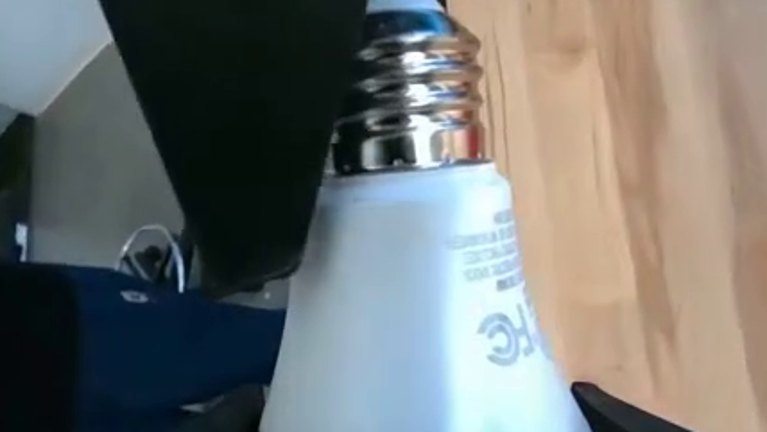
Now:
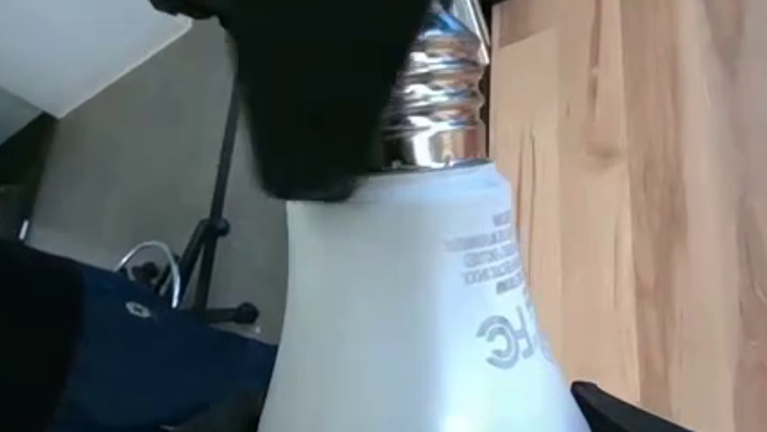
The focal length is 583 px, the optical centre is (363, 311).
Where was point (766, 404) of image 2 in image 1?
[766, 283]
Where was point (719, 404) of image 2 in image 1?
[719, 292]
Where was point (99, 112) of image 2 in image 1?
[74, 103]
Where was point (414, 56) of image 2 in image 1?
moved
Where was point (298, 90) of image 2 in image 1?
moved
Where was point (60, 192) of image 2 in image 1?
[51, 191]
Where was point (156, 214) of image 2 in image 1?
[149, 197]
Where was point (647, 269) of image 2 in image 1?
[630, 163]
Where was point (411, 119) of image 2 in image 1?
moved
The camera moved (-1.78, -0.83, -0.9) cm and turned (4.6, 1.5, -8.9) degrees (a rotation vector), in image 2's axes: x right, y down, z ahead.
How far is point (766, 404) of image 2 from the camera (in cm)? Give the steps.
Same point in image 1: (766, 283)
Lens distortion: small
With the camera's turn undone = (766, 283) rotated by (-4.6, -1.5, 8.9) degrees = (741, 390)
Disparity in x = 741 - 766 = -25 px
Pixels from centre = 741 - 363 = 378 px
Depth = (focal length * move right - pixels from centre * move ahead) / disparity = (583 * (-1.78) - 378 * (-0.9)) / (-25) = (-1037.74 - (-340.2)) / (-25) = -697.54 / (-25) = 27.9 cm
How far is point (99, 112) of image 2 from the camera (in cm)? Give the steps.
Same point in image 1: (74, 103)
Lens distortion: small
With the camera's turn undone = (74, 103) rotated by (-4.6, -1.5, 8.9) degrees = (95, 110)
Disparity in x = 95 - 99 = -4 px, too small to triangulate
Estimated depth: about 304.3 cm
